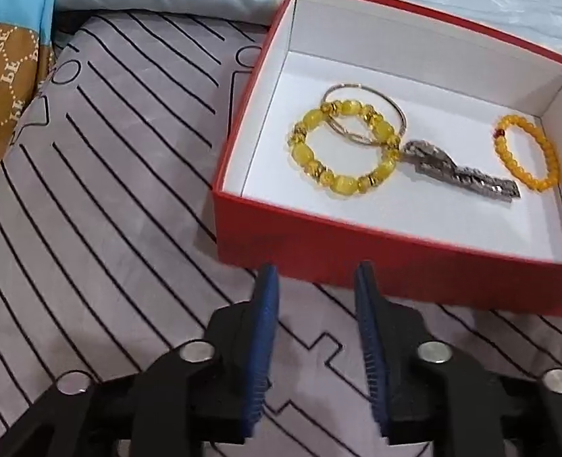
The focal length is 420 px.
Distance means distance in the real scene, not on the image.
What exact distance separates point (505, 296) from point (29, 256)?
249mm

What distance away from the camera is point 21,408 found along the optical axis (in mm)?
158

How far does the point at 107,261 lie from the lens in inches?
7.94

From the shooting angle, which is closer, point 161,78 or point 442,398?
point 442,398

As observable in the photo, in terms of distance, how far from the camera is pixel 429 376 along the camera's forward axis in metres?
0.075

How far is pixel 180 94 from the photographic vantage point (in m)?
0.260

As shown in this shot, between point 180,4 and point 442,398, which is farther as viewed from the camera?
point 180,4

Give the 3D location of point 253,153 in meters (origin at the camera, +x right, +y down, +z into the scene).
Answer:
(-0.016, -0.043, 0.238)

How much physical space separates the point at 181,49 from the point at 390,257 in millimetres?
218

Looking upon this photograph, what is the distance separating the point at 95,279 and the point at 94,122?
0.350 ft

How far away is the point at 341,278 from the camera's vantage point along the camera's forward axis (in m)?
0.197

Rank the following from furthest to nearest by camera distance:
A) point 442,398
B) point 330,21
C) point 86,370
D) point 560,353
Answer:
point 330,21 → point 560,353 → point 86,370 → point 442,398

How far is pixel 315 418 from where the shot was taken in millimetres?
179

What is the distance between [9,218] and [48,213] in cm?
2.6

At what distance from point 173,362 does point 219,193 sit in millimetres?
85

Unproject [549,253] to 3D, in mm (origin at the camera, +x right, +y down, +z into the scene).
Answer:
(174, 22, 232)

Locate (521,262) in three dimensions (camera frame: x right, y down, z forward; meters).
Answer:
(0.100, 0.018, 0.154)

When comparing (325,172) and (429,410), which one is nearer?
(429,410)

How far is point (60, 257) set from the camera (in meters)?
0.198

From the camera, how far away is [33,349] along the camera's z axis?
0.173 meters

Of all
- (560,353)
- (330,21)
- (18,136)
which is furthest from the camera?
(330,21)

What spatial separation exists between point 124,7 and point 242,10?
0.321 ft

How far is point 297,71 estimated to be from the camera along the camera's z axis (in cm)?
28.4
